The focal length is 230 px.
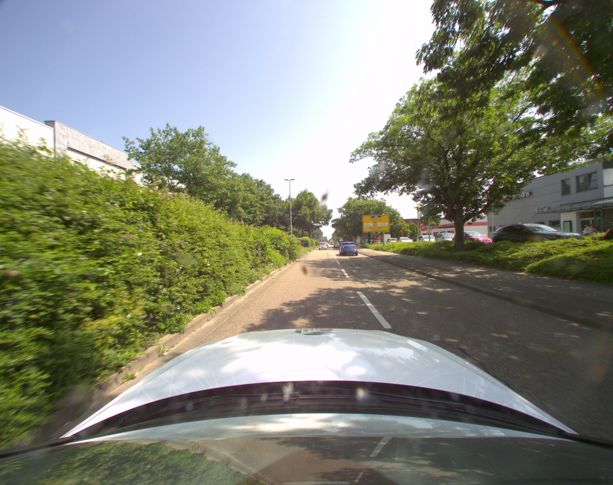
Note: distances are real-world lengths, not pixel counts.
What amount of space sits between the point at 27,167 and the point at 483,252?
15.6 metres

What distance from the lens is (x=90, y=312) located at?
229 centimetres

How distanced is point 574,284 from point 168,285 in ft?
32.9

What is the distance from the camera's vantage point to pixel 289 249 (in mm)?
16296

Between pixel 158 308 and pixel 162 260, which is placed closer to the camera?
pixel 158 308

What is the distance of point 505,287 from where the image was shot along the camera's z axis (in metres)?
6.68

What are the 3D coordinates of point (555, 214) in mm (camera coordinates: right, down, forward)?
(27216, -2868, 25556)

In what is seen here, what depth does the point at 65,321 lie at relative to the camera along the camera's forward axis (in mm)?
2125

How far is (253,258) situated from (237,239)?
194cm

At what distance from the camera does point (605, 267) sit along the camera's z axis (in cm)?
652

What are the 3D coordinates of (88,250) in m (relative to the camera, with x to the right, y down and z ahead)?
(-2.41, 0.10, 2.49)

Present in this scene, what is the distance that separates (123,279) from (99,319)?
45 cm

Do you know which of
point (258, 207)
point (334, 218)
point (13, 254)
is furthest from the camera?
point (334, 218)

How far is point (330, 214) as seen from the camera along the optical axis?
203 ft

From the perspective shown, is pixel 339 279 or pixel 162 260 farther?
pixel 339 279

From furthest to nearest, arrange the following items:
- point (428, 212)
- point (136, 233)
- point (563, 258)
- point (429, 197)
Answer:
1. point (428, 212)
2. point (429, 197)
3. point (563, 258)
4. point (136, 233)

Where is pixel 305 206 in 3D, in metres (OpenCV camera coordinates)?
(-1.16, -7.31, 48.87)

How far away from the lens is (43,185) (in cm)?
247

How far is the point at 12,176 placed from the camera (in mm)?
2055

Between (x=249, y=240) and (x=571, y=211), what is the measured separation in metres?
33.1

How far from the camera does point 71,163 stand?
10.6ft

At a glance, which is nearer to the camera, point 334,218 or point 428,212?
point 428,212

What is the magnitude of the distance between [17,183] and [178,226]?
2.20 meters
